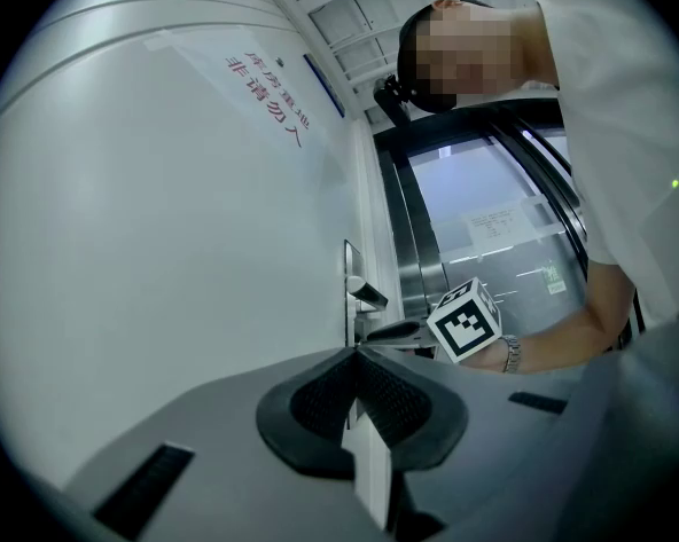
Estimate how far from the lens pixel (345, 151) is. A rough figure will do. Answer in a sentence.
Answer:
It's 19 inches away.
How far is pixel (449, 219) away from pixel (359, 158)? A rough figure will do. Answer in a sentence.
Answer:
The distance is about 21 inches.
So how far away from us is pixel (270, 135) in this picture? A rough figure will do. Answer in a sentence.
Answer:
It's roughly 8 inches from the lens.
